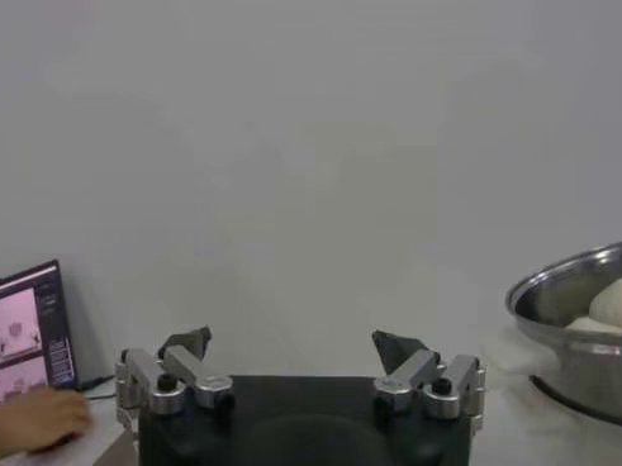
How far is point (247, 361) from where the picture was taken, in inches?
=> ~29.1 in.
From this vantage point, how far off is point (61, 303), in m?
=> ~0.723 m.
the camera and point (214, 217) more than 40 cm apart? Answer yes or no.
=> Yes.
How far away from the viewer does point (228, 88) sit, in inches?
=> ~27.9 in.
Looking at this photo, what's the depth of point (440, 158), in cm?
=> ~69.3 cm.
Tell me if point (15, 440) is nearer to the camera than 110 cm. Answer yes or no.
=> Yes.
